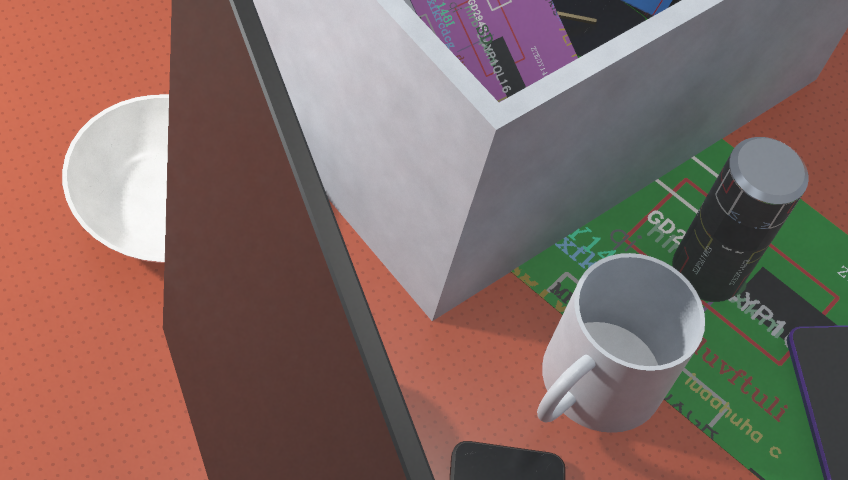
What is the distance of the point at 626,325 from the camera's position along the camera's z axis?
103.4cm

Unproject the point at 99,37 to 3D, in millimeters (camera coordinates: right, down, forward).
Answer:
(-240, -150, 1107)

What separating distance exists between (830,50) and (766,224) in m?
0.247

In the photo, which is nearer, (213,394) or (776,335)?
(213,394)

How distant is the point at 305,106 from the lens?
3.348 ft

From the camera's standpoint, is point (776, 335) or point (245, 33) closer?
point (245, 33)

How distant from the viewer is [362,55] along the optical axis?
0.922 m

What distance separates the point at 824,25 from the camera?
110.2cm

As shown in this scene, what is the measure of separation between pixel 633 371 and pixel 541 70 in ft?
0.777

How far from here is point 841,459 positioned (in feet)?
3.298

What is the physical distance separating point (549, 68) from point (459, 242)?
173 millimetres

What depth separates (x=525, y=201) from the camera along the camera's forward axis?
96.2cm

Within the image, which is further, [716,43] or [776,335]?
[776,335]

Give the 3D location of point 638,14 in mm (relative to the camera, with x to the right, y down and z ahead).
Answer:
(163, -172, 1140)

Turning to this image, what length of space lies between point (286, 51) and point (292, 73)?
17 mm

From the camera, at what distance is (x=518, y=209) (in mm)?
965

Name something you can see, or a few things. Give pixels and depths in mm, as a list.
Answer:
- mug (631, 329): 1035 mm

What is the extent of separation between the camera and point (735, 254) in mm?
1009
